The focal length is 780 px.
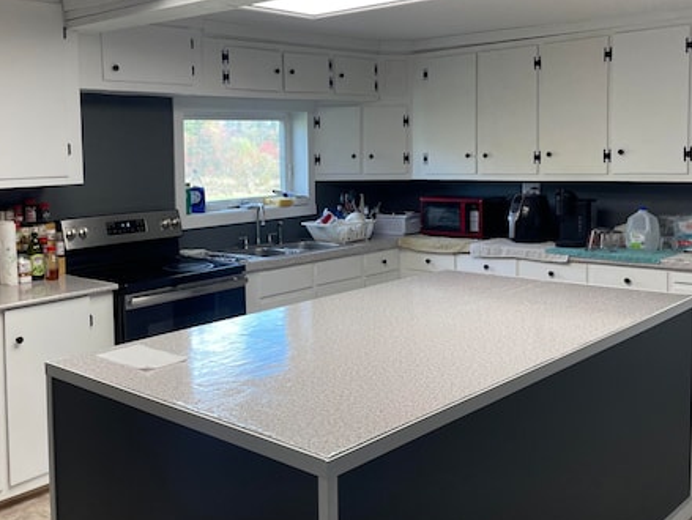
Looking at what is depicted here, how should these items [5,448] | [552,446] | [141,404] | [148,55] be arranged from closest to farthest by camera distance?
[141,404], [552,446], [5,448], [148,55]

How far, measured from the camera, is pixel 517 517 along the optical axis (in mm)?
2120

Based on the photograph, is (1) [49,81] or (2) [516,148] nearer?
(1) [49,81]

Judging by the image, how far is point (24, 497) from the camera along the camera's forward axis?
335cm

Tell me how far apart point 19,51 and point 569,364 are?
8.50 feet

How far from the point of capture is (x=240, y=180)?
5.02 meters

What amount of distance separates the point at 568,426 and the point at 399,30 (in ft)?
9.94

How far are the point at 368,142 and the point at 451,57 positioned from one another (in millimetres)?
780

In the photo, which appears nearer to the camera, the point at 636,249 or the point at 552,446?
the point at 552,446

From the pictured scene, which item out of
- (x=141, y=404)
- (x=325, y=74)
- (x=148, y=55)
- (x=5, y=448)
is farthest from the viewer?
(x=325, y=74)

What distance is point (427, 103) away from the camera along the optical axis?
513 centimetres

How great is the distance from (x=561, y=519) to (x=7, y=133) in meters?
2.63

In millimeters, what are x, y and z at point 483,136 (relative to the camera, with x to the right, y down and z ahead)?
(865, -783, 4928)

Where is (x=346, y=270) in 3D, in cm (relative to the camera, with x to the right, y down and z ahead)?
(0, 6, 483)

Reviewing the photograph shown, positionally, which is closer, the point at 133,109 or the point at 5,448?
the point at 5,448

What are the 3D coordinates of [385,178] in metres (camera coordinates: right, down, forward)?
(0.26, -0.55, 5.26)

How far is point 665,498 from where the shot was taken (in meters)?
2.97

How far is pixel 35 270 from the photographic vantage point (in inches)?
142

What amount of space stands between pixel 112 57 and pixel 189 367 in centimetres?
211

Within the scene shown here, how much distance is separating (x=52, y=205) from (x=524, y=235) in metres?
2.72

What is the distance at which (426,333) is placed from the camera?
2.45 meters

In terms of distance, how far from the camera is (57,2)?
3.37 m

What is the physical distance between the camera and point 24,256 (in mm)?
3591
